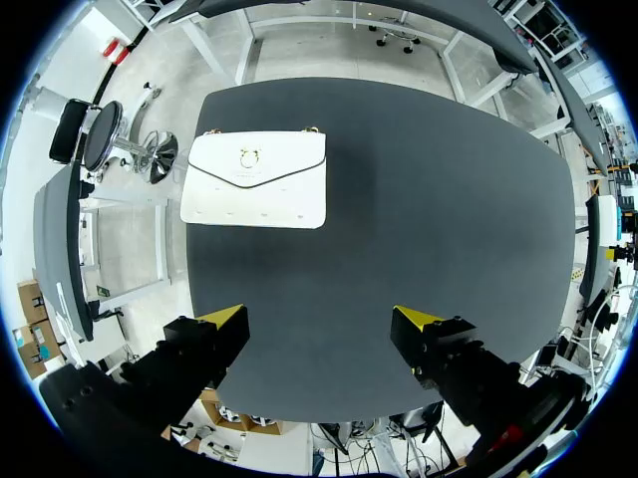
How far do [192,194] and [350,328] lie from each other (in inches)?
12.35

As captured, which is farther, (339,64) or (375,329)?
(339,64)

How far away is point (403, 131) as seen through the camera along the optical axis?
1.020 feet

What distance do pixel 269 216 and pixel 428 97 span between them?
37.7 centimetres

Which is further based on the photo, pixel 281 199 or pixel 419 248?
pixel 419 248

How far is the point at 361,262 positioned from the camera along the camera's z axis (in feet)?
1.044

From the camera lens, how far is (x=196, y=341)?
63mm

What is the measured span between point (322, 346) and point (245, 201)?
0.259 meters

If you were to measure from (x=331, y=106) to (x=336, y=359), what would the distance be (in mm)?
440

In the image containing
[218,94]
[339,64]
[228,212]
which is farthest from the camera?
[339,64]

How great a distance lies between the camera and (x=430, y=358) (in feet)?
0.218

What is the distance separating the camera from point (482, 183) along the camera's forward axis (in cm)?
31.1

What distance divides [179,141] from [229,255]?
131.2 cm

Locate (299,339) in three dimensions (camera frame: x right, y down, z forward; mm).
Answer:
(-32, 171, 324)

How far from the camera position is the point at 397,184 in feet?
1.030

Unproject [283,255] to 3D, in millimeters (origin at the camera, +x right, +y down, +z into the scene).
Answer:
(-53, 28, 319)

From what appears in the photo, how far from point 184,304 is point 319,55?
1.894 meters

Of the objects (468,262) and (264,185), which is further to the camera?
(468,262)

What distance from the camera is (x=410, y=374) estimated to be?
0.325 metres

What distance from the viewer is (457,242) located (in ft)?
1.035

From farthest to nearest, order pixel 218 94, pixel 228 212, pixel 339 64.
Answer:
pixel 339 64, pixel 218 94, pixel 228 212

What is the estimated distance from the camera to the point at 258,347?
1.066 ft

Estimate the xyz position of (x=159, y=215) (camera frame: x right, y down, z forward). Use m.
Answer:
(-0.996, -0.134, 1.049)
